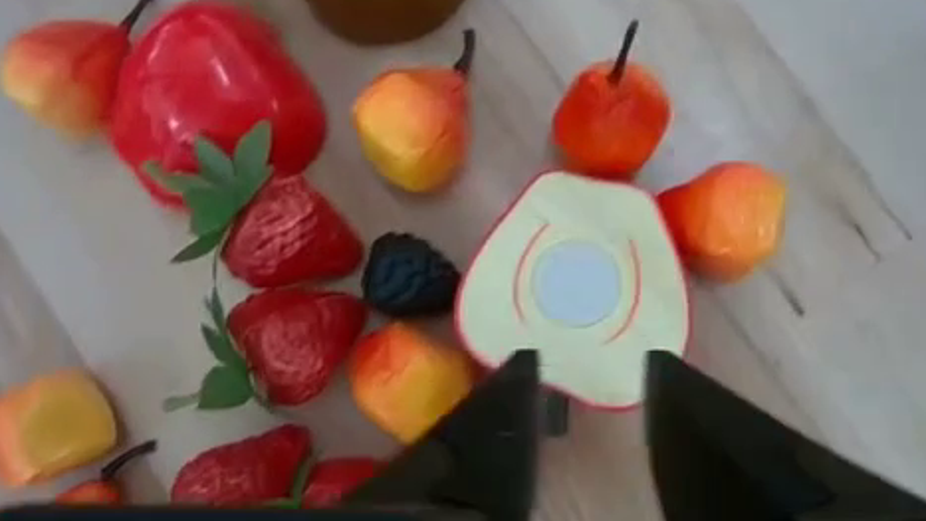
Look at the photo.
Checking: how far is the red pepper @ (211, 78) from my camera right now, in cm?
Looks like 16.9 centimeters.

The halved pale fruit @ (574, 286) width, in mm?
I'd estimate 53 millimeters.

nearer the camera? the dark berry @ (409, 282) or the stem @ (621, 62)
The stem, by the look of it.

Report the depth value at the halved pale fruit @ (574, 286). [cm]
Maybe 15.6 centimeters.

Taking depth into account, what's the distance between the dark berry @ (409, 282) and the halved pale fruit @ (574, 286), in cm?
Close to 4.4 centimeters.

